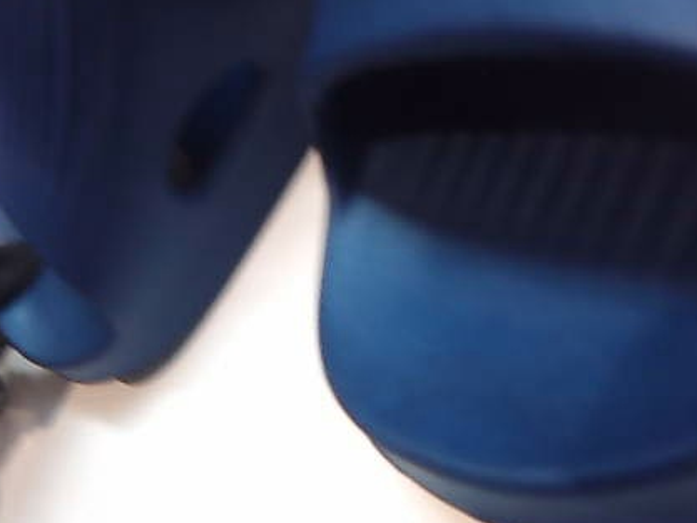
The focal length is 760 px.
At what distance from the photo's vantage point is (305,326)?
0.184 meters

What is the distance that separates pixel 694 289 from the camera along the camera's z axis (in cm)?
9.1

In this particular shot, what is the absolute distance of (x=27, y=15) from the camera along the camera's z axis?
0.174 m

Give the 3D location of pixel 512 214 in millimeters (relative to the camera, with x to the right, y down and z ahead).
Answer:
(25, -7, 116)

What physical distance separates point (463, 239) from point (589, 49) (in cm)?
5.0

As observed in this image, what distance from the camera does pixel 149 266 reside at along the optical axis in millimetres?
205

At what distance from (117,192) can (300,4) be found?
2.57 inches

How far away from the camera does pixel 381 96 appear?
0.427ft

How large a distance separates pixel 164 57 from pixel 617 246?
0.381 ft

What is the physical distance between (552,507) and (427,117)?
0.223 feet

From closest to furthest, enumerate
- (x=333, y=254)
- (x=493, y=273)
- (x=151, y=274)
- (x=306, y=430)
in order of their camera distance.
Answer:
(x=493, y=273), (x=333, y=254), (x=306, y=430), (x=151, y=274)

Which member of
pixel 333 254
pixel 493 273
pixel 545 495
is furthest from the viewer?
pixel 333 254

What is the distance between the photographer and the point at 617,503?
0.088 meters

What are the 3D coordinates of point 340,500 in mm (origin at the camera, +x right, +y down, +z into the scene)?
(-2, 50, 156)

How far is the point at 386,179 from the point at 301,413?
0.216 feet

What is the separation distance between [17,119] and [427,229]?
11.8 centimetres

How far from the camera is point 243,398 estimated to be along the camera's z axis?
0.640 ft

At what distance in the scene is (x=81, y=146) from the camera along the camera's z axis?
18.7 cm

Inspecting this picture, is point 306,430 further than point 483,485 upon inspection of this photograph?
Yes

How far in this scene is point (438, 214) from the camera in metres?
0.126

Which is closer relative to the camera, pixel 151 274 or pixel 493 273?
pixel 493 273

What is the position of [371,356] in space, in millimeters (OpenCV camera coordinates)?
(4, 15, 122)

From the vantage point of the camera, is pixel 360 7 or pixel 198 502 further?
pixel 198 502
